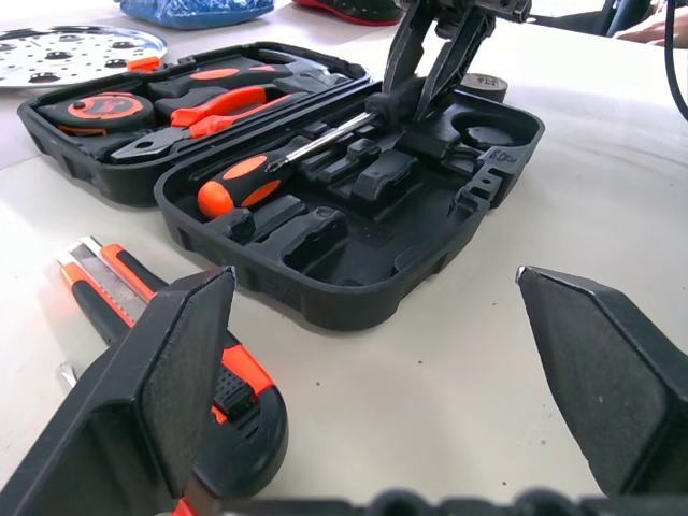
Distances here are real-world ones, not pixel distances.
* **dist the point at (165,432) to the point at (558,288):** 3 in
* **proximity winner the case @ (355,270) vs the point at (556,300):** The point at (556,300)
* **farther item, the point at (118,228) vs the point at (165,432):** The point at (118,228)
